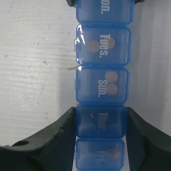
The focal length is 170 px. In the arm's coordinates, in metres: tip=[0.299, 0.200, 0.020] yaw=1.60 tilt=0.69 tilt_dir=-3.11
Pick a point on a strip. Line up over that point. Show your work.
Strip: at (102, 9)
Where the gripper would land: (101, 110)
Error right in the image ≈ 0.001 m
Error up in the image ≈ 0.077 m
Image right, in the arm's axes = (cos(yaw), sin(yaw)) = (cos(1.60), sin(1.60)) = (-0.029, 1.000)
Image up, in the arm's axes = (-sin(yaw), cos(yaw)) = (-1.000, -0.029)
Move = error right · image right + error up · image up = 0.001 · (-0.029, 1.000) + 0.077 · (-1.000, -0.029) = (-0.077, -0.001) m
Goal = tip + move = (0.299, 0.200) + (-0.077, -0.001) = (0.222, 0.199) m
Distance to move = √((-0.077)² + (-0.001)²) = 0.077 m
Lined up already (within 0.02 m)? 0.077 ≥ 0.02, so no
